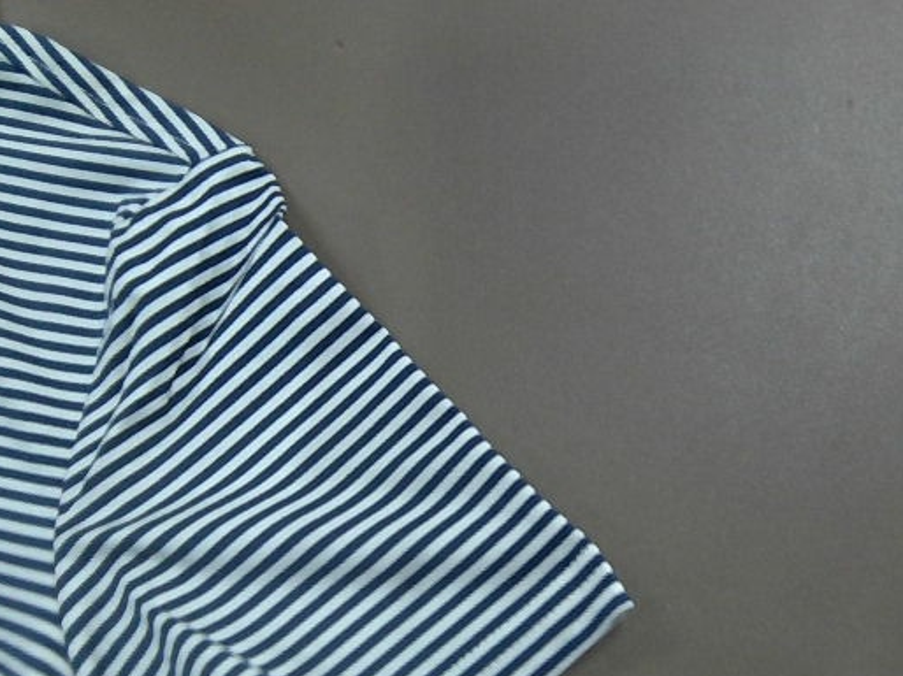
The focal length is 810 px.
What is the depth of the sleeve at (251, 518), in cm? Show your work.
Physical size ~ 12.8 cm
Edges: (75, 672), (421, 371)
Size in pixels = sqrt((421 - 75)**2 + (672 - 371)**2) = 459 px
Distance from the camera = focal length * physical size / size in pixels = 810 * 12.8 / 459 = 22.6 cm
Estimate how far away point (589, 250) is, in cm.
25.0
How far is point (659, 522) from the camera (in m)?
0.232
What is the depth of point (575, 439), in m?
0.239
